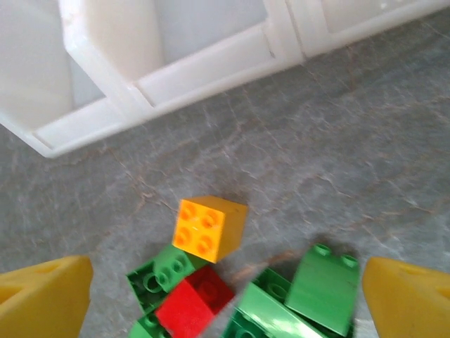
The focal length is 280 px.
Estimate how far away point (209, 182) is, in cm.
21.1
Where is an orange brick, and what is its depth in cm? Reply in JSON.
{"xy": [209, 226], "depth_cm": 16.6}
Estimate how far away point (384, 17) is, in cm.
13.2
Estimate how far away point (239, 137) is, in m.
0.201
